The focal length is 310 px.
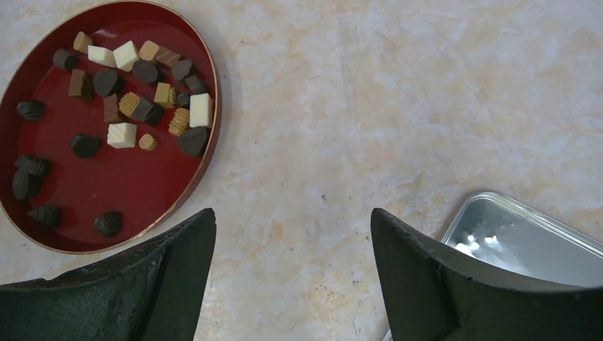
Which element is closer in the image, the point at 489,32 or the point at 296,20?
the point at 489,32

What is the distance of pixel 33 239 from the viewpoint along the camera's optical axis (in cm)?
33.1

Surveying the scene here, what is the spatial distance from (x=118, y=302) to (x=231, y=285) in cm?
25.4

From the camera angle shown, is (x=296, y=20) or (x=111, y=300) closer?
(x=111, y=300)

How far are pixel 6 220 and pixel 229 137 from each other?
309mm

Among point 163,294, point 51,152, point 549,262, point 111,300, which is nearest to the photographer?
point 111,300

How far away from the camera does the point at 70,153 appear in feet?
1.233

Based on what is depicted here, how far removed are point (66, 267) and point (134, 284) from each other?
36.9cm

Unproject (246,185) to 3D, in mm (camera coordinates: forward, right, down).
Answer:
(322, -57, 15)

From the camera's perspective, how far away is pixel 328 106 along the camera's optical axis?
1.051ft

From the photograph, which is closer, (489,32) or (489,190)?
(489,190)

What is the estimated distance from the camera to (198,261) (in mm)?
120

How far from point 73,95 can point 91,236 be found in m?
0.169

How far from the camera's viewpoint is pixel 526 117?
0.910ft

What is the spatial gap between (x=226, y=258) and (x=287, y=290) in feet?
0.228

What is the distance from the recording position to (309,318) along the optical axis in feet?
0.926

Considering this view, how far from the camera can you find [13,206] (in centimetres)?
35.6

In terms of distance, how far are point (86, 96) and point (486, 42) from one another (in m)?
0.450

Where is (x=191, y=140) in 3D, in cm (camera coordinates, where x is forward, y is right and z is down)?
(32.2, -11.5, -3.1)

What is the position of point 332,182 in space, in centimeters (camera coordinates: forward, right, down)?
(30.3, 3.0, 1.2)

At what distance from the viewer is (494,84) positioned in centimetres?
28.9

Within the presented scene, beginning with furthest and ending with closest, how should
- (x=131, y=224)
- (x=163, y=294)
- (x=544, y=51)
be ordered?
(x=131, y=224)
(x=544, y=51)
(x=163, y=294)

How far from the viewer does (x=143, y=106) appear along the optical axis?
33.5cm
